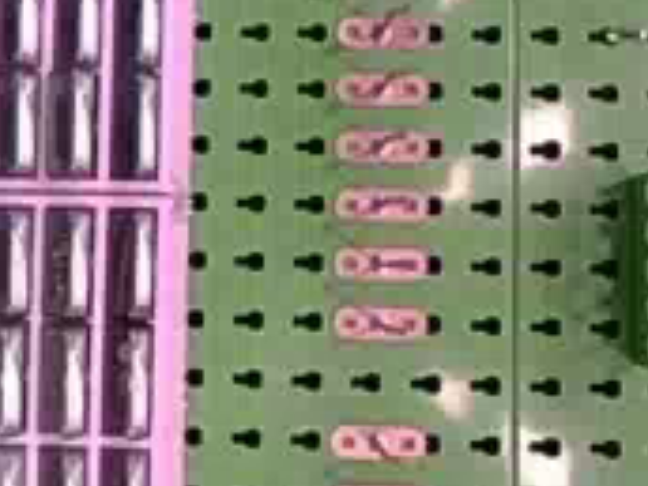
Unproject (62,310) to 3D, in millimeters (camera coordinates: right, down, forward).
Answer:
(-176, 46, 531)

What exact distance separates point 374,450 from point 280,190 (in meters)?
0.231

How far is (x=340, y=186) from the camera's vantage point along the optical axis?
70.0 cm

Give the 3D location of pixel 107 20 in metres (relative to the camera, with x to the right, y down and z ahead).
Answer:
(-0.148, -0.152, 0.538)

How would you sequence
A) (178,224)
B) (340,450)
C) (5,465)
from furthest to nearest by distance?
(340,450)
(178,224)
(5,465)

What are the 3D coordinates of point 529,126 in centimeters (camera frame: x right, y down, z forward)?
(17.1, -10.0, 71.2)

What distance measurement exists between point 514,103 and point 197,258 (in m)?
0.300

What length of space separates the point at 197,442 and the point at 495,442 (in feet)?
0.819

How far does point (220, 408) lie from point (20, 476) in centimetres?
19.6

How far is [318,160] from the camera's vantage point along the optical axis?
698mm

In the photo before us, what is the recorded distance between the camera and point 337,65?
702mm

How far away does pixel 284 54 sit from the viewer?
0.699 meters

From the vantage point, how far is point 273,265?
0.694m

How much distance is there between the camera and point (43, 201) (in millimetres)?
528

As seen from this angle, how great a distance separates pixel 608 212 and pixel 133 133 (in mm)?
413

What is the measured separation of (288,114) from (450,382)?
0.263 meters

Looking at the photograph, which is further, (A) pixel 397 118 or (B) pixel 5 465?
(A) pixel 397 118

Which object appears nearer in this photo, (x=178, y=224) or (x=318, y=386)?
(x=178, y=224)

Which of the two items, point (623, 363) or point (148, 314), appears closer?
point (148, 314)

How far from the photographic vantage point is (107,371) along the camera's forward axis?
0.532 meters

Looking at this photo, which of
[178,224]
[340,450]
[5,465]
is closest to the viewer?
[5,465]

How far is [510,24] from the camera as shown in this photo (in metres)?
0.713

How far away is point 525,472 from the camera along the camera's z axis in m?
0.704
